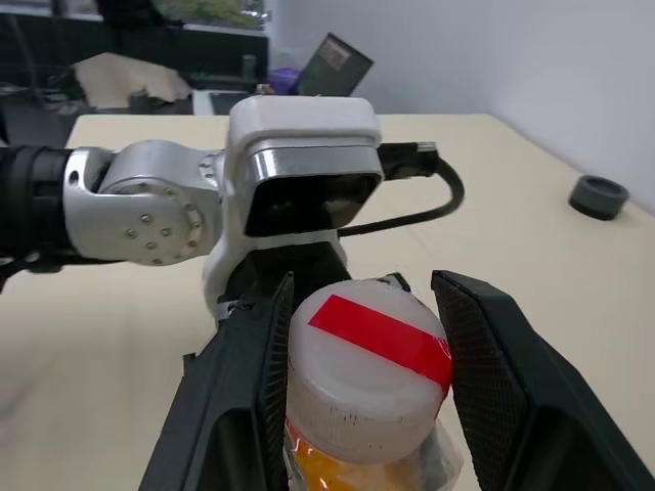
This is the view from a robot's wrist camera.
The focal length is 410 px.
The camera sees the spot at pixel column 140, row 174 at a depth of 0.19 meters.
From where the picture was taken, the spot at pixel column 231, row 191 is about 0.13 meters away.
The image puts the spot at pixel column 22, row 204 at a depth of 0.19 meters.
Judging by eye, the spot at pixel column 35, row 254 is 0.20 meters from the camera.
